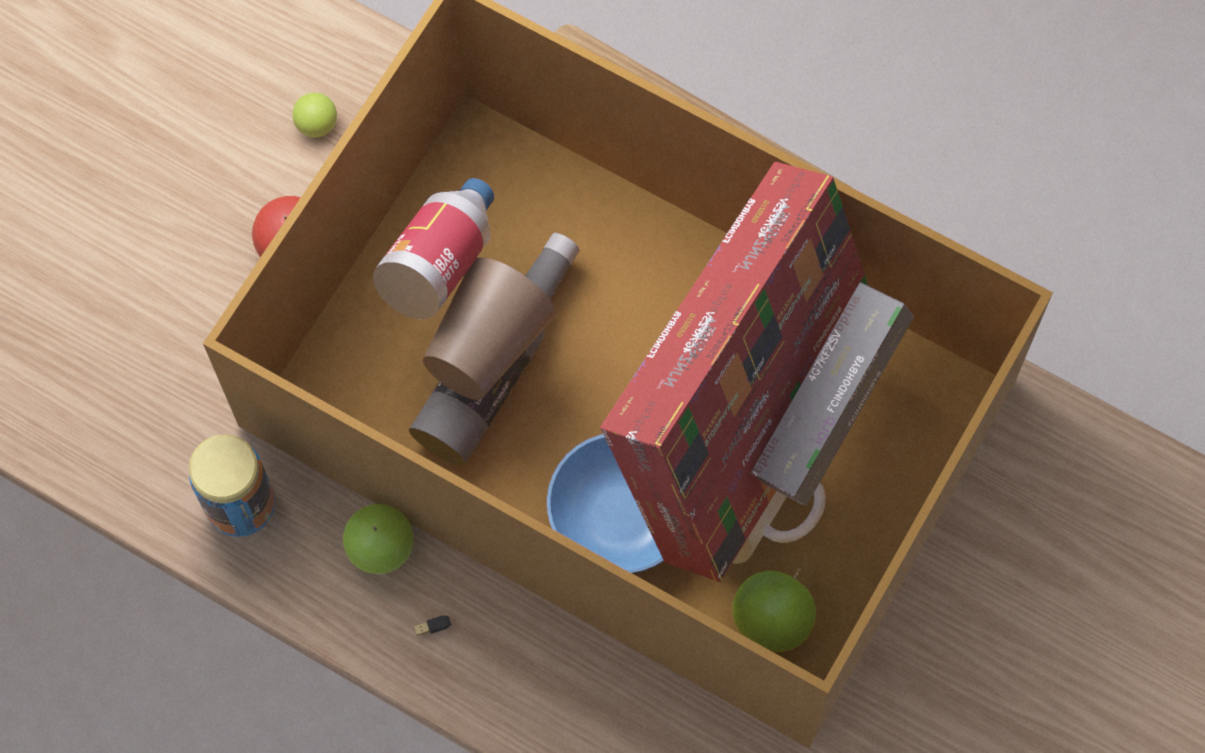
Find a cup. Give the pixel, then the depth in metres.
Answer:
(487, 328), 2.301 metres

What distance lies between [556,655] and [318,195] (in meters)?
0.461

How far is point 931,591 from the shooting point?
7.775 ft

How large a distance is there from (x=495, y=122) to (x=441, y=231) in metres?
0.266

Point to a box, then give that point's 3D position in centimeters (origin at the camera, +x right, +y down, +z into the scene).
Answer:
(733, 369), at (10.8, -0.6, 215.9)

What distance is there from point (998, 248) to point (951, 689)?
1.041m

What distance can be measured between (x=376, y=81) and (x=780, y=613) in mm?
669

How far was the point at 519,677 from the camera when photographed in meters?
2.346

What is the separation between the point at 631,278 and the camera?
247.0 centimetres

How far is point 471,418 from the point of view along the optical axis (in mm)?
2368

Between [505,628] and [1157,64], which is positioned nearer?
[505,628]

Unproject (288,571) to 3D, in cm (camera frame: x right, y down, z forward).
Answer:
(-28.4, 17.7, 238.0)

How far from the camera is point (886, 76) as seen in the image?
3.347 metres

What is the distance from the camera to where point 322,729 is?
3069 mm

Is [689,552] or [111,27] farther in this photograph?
[111,27]

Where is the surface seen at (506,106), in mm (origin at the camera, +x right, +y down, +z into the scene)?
(-92, -257, 2506)

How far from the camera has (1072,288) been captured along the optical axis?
3248 millimetres

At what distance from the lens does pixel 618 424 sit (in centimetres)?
211.8

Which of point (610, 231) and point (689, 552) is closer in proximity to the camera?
point (689, 552)
